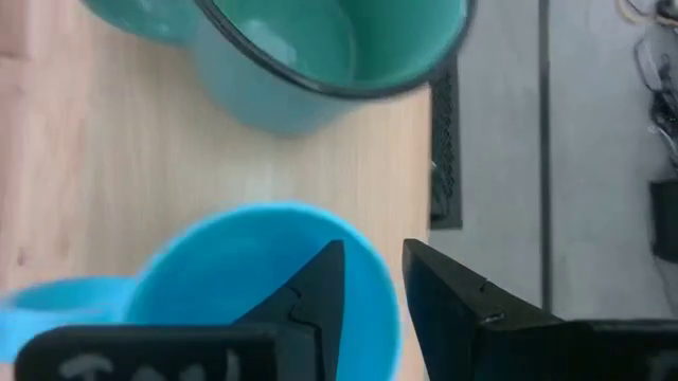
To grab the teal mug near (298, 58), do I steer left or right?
left
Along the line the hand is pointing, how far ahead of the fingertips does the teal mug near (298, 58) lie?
124mm ahead.
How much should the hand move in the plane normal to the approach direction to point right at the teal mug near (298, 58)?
Move 36mm left and 58mm up.
